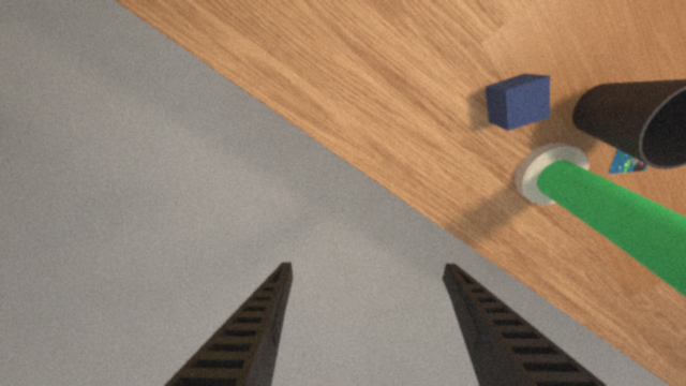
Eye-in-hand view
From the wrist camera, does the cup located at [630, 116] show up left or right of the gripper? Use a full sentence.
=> The lateral correction needed for the cup located at [630, 116] is to the right.
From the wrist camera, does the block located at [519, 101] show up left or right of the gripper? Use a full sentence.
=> The lateral correction needed for the block located at [519, 101] is to the right.
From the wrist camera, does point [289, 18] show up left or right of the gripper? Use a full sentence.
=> The lateral correction needed for point [289, 18] is to the left.
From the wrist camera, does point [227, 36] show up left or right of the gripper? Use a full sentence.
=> The lateral correction needed for point [227, 36] is to the left.
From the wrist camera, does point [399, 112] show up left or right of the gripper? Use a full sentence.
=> The lateral correction needed for point [399, 112] is to the right.
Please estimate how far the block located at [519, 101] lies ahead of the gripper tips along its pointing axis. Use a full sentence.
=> Depth-wise, along the approach, the block located at [519, 101] lies in front of the fingers by 23.2 cm.
